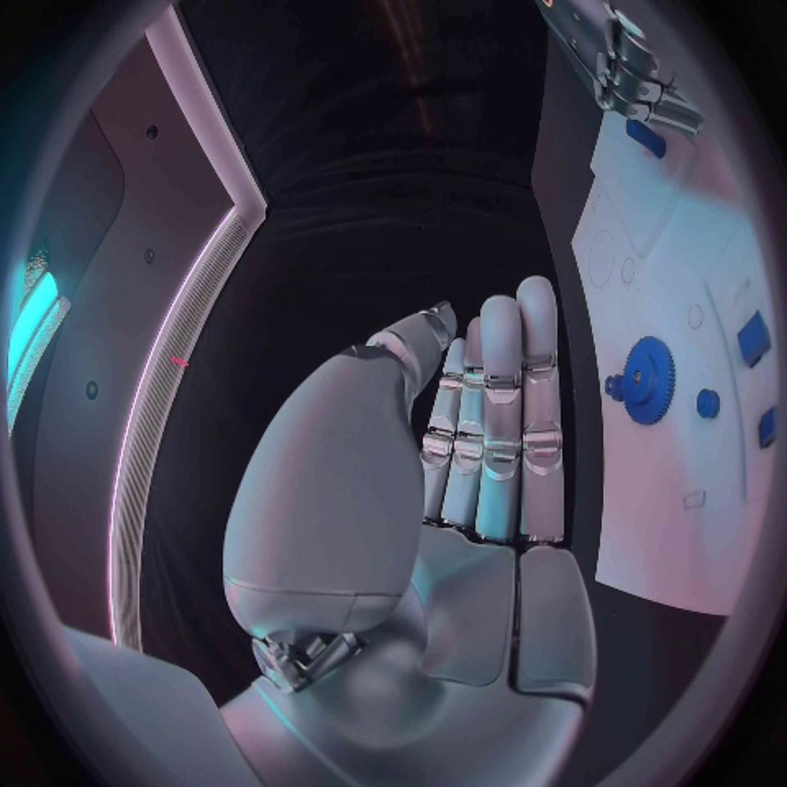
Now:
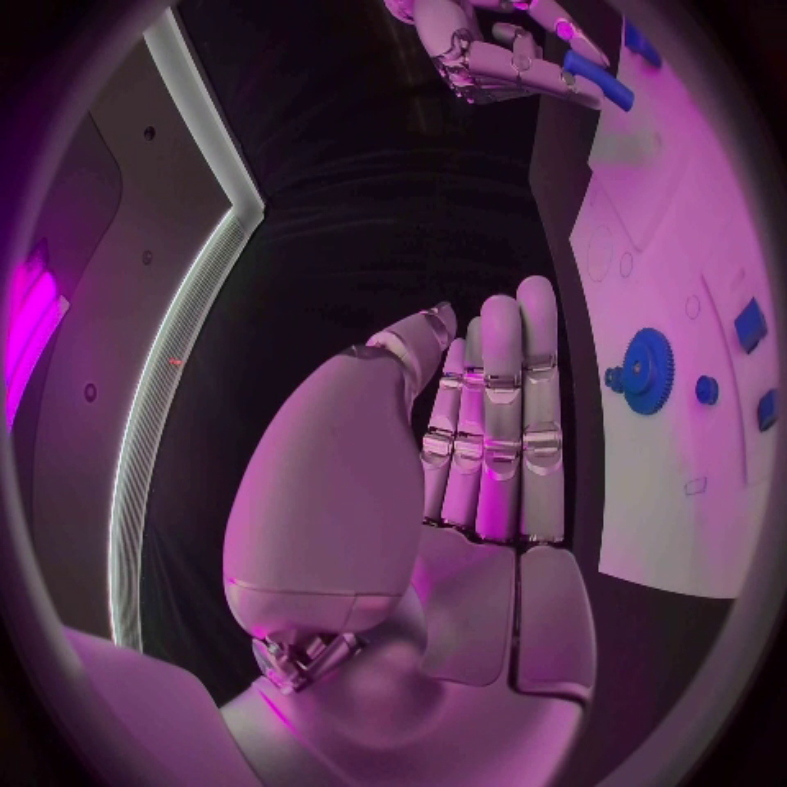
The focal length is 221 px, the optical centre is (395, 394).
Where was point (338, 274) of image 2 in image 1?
[339, 275]
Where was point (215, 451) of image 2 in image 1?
[216, 450]
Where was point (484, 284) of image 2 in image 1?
[484, 285]
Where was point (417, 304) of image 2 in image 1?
[417, 304]
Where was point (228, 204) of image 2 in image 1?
[231, 203]
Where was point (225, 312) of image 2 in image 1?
[226, 311]
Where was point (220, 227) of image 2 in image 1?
[222, 226]
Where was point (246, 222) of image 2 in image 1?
[248, 221]
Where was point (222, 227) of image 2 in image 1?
[224, 226]
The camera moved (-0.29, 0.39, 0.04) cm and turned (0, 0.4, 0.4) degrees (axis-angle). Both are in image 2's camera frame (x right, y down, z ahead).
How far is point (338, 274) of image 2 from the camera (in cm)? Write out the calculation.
Match in image 1: (339, 275)
Lens distortion: too large to triangulate
Depth ~ 85.3 cm
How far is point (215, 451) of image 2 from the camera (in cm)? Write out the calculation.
Match in image 1: (216, 450)
Lens distortion: too large to triangulate
Depth ~ 73.4 cm
